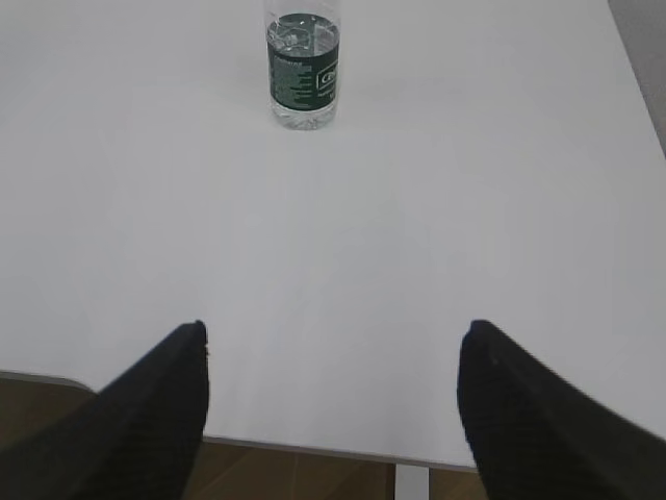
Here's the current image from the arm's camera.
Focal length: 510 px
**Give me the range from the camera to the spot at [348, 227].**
41.8 cm

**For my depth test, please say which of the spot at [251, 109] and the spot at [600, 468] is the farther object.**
The spot at [251, 109]

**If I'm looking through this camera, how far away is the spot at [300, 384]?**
33.9 cm

